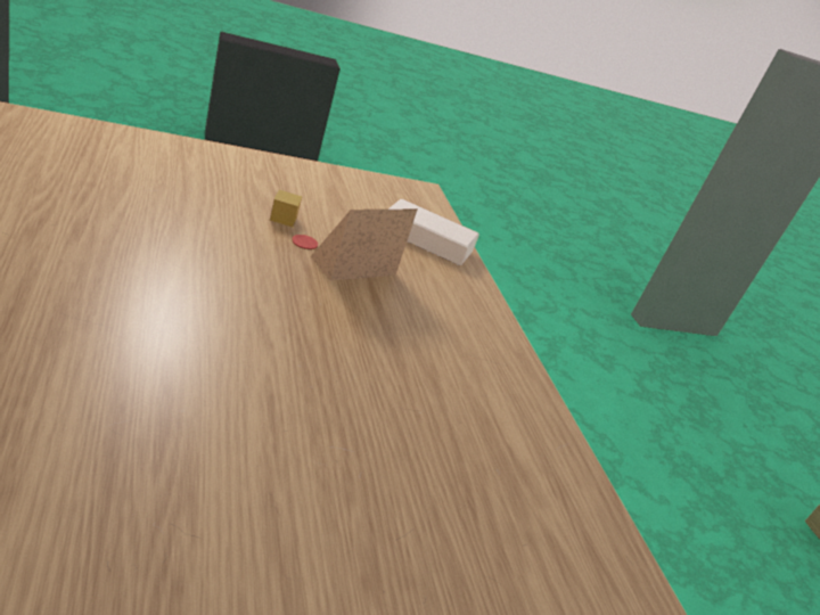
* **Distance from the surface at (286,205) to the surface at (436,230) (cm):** 15.6
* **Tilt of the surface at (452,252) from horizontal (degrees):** 90
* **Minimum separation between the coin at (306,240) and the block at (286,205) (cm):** 1.6
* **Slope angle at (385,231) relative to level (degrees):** 90
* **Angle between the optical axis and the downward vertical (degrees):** 59
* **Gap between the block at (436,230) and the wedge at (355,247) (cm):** 5.1
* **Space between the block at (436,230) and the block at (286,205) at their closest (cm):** 8.9
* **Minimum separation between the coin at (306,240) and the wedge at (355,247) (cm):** 1.1
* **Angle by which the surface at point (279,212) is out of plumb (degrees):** 0
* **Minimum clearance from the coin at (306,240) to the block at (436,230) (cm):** 8.8
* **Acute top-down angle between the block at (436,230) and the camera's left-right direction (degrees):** 21
